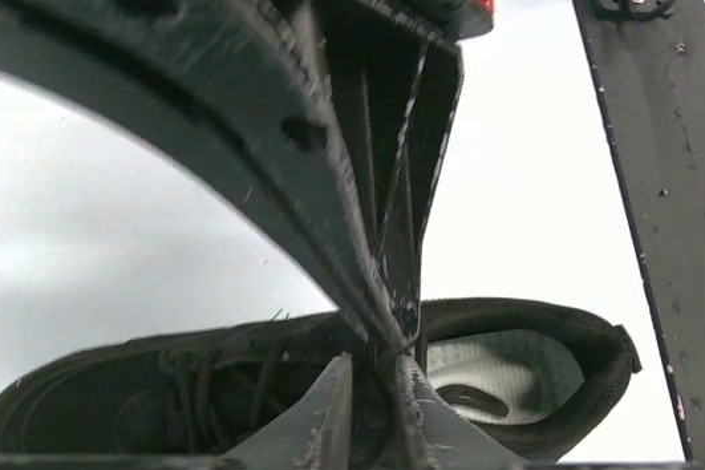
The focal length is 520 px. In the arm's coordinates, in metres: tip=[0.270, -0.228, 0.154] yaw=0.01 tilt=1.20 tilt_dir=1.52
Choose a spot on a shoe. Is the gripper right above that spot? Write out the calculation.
Shoe: pixel (535, 371)
Spot straight below the gripper: (357, 394)
Gap right in the image: about 0.095 m
Gap up in the image: about 0.022 m
Image right, in the arm's axes = (cos(yaw), sin(yaw)) = (cos(0.01), sin(0.01)) = (1.000, 0.010)
Image up, in the arm's axes = (-sin(yaw), cos(yaw)) = (-0.010, 1.000)
Move = gap right * image right + gap up * image up = 0.095 * (1.000, 0.010) + 0.022 * (-0.010, 1.000) = (0.095, 0.023) m
Target = tip + move = (0.270, -0.228) + (0.095, 0.023) = (0.365, -0.205) m
Length of the move = sqrt(0.095^2 + 0.023^2) = 0.098 m
Lined up (within 0.02 m)? 0.098 >= 0.02, so no
